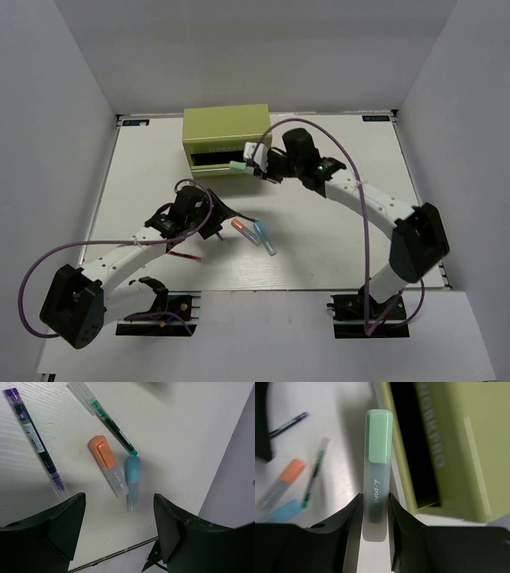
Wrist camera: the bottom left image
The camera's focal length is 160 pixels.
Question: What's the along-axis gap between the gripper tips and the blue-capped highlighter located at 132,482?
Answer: 9 centimeters

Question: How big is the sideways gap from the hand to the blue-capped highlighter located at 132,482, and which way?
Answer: Right by 2 centimeters

